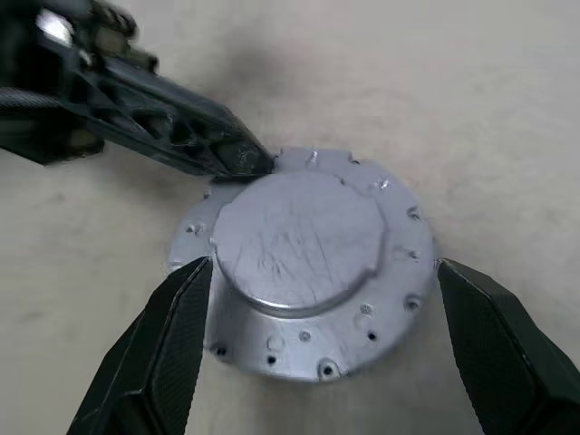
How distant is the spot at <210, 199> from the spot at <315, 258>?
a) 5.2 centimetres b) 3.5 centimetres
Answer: a)
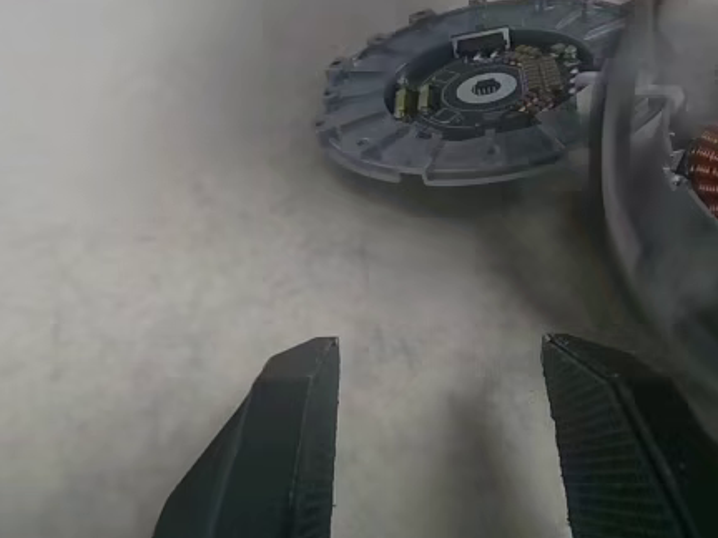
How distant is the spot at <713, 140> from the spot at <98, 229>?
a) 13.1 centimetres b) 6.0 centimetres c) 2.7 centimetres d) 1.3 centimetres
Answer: a)
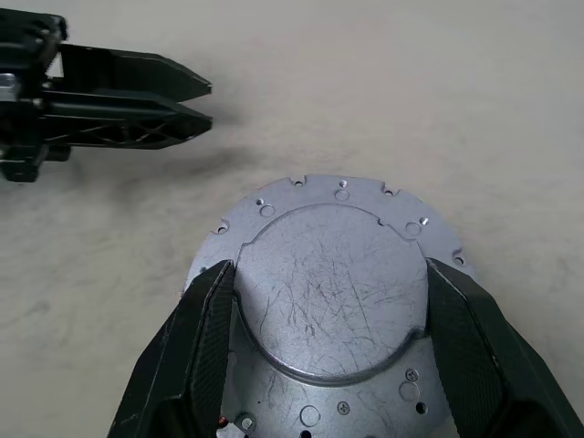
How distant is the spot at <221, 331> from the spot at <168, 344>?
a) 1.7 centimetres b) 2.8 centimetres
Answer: a)
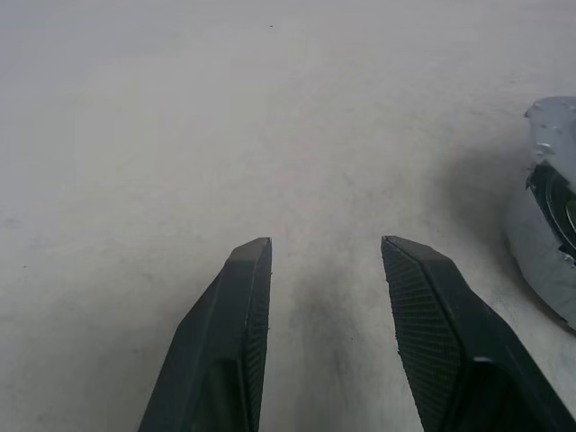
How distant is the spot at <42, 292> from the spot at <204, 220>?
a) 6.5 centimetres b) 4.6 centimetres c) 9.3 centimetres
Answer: a)
